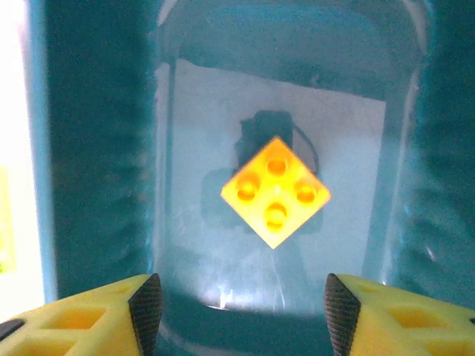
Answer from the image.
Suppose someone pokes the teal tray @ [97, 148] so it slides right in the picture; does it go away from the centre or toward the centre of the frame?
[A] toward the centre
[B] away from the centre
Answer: [A]
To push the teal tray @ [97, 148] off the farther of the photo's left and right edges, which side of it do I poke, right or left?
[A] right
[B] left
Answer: [B]
